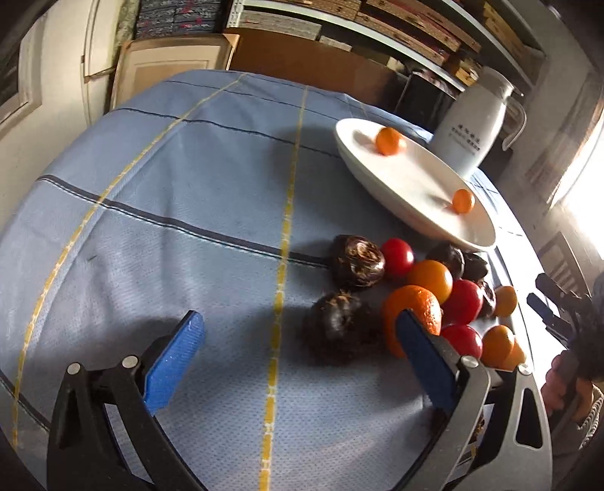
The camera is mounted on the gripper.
Input: I want to know how far the white oval plate is from the camera. Write "N/A" for anything that's not in the picture.
Output: 27 centimetres.
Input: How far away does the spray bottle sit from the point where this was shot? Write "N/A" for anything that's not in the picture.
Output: N/A
Input: Where in the image do you see a white thermos jug, and how far from the camera (in centimetres)? Write "N/A" for anything that's not in the picture.
Output: <471, 128>, 36 centimetres
Input: Check the photo: how much farther is the cardboard box near <169, 71> than the surface at <344, 158>? Write "N/A" for anything that's not in the picture.
Output: Looks like 53 centimetres.
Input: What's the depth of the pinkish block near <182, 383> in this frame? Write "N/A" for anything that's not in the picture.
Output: N/A
Input: How far is the dark brown fruit near <341, 327> located from the surface at <400, 436>? Write "N/A" for anything that's not in the picture.
Output: Roughly 9 centimetres in a straight line.
Input: Depth of the surface at <314, 224> from the viewer?
Output: Estimated at 19 centimetres.
Input: how far away is the surface at <404, 231> from the camera in this shot
Output: The surface at <404, 231> sits about 22 centimetres away.
